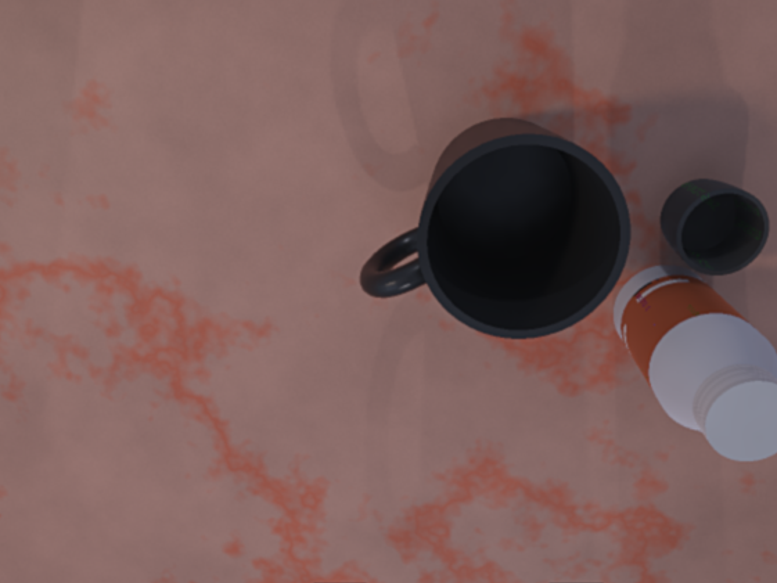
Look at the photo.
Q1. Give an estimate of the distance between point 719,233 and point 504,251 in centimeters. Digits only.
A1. 9.4

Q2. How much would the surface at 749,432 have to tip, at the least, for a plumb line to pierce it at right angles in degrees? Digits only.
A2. 0

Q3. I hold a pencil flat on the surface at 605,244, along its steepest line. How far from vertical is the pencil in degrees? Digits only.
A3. 2

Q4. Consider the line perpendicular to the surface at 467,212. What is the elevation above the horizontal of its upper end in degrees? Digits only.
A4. 90

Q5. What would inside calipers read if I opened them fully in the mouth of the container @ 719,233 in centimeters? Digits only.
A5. 3.2

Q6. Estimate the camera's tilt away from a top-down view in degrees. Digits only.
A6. 20

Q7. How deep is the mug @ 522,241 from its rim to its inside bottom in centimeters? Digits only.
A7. 7.6

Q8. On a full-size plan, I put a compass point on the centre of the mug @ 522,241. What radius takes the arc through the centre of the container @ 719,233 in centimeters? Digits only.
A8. 8.7

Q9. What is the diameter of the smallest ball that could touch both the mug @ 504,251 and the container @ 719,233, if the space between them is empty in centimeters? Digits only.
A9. 3.6

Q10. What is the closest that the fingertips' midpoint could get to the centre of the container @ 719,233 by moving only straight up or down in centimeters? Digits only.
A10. 11.2

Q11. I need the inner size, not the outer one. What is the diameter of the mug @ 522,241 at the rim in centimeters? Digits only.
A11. 6.4

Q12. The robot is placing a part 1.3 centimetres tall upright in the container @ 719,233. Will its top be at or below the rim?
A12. yes

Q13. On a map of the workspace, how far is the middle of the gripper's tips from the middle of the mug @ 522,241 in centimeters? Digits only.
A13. 3.9

